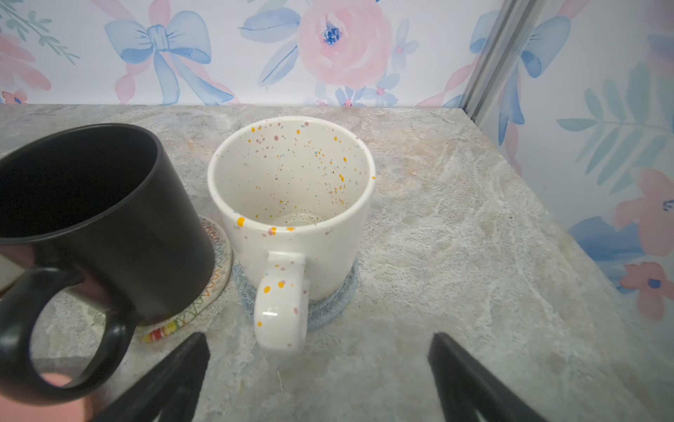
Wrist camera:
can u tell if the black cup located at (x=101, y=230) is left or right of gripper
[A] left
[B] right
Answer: [A] left
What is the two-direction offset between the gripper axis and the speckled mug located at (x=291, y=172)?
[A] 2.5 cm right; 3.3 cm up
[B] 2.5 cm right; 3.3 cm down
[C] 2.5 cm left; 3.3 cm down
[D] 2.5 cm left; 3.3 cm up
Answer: [D] 2.5 cm left; 3.3 cm up
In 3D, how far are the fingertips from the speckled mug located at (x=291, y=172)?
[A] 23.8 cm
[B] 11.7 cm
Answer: [B] 11.7 cm
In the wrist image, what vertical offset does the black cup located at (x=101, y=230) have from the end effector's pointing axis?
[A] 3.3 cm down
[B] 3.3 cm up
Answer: [B] 3.3 cm up
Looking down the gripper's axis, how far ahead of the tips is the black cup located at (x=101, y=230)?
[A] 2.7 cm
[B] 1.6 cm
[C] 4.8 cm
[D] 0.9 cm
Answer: [A] 2.7 cm
